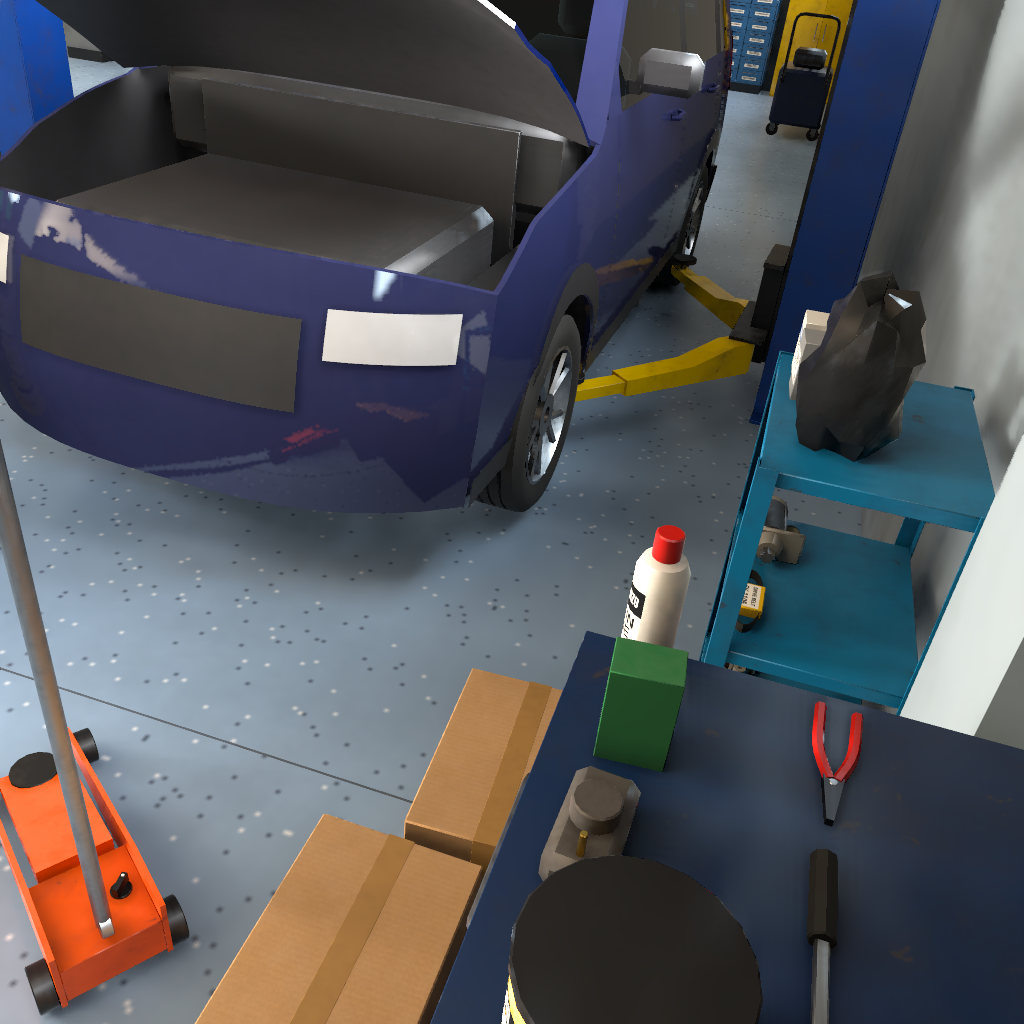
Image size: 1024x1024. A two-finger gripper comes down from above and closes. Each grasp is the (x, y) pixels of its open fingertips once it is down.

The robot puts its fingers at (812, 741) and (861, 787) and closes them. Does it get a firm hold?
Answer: No

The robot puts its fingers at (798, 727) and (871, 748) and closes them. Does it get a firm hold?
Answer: Yes

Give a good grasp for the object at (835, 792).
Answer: [[794, 740], [870, 776]]

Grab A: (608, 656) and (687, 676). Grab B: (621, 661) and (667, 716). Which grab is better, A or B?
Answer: A

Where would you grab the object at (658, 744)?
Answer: [[602, 678], [684, 698]]

